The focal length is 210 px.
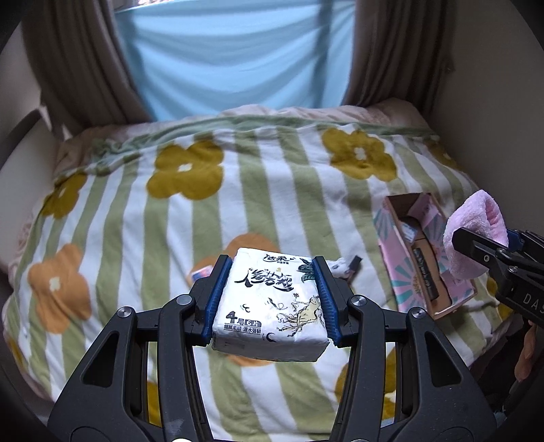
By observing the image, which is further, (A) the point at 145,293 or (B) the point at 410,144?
(B) the point at 410,144

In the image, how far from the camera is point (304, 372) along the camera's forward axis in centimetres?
31.0

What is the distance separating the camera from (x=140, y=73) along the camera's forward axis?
25.00 inches

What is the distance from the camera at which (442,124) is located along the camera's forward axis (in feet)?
2.73

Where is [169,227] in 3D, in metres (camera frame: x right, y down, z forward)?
(-0.255, 0.045, 0.471)

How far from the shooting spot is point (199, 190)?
1.778 feet

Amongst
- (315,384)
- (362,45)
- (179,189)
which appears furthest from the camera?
(362,45)

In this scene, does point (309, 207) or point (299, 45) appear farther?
point (299, 45)

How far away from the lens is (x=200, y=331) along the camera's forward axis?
67mm

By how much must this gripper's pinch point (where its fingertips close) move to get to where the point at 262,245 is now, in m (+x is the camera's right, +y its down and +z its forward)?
(-0.024, 0.049, 0.346)

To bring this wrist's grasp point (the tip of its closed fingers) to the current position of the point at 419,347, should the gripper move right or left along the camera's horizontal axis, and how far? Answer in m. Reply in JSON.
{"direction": "right", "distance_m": 0.051}

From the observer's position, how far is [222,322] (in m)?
0.07

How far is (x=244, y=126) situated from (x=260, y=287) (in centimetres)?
68.2

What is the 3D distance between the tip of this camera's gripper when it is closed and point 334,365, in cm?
34.4

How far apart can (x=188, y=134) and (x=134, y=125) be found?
1.155 ft

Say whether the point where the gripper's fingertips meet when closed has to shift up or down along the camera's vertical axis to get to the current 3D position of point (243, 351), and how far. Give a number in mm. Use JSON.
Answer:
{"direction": "down", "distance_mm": 29}

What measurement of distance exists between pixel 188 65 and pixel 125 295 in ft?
2.93

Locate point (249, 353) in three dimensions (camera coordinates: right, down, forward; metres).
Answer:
(-0.011, 0.066, 0.080)

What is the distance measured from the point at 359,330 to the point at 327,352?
372 millimetres

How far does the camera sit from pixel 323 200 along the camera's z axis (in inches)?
21.18

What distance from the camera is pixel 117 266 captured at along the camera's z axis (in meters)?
0.40

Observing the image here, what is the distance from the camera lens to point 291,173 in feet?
1.87

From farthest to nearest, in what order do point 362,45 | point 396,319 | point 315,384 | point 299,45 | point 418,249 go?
point 299,45, point 362,45, point 418,249, point 315,384, point 396,319

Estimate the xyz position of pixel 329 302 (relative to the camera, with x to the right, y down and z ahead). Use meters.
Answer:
(0.024, 0.039, 0.080)

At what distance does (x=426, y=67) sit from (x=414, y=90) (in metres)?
0.17

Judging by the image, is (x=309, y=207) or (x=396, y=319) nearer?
(x=396, y=319)

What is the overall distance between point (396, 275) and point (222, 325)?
17.45 inches
